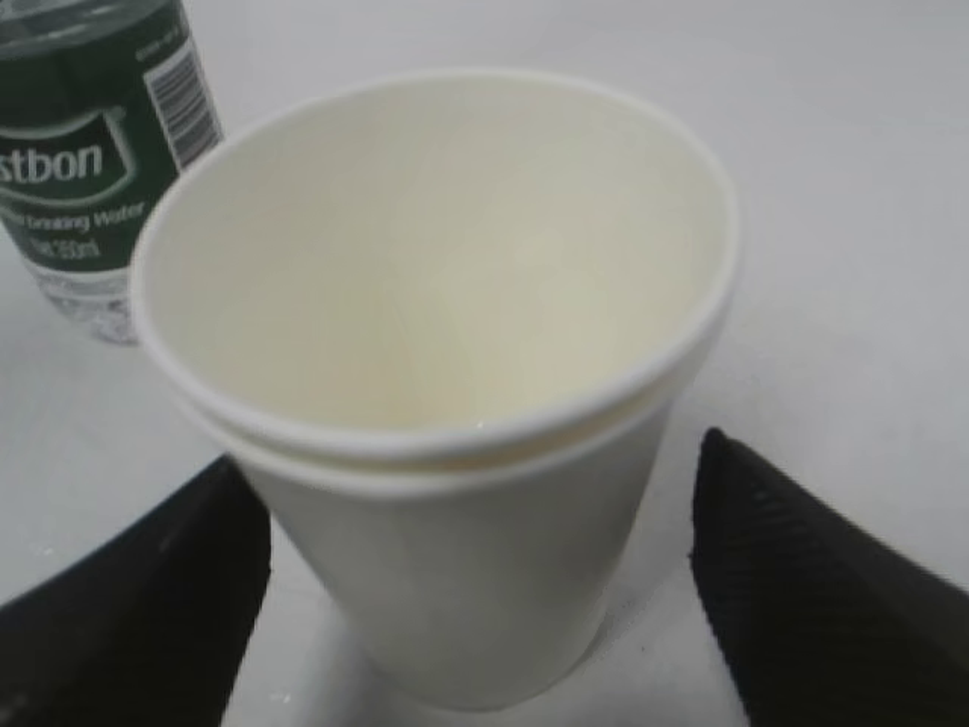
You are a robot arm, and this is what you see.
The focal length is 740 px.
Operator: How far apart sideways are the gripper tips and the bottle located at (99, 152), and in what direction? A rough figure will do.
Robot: It comes to 8 cm left.
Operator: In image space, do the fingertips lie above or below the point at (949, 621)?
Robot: The fingertips appear above the point at (949, 621) in the camera image.
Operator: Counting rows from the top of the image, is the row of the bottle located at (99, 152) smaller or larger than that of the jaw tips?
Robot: The row number is smaller for the bottle located at (99, 152).
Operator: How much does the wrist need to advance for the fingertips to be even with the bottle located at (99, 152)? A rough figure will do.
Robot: Around 7 cm forward.
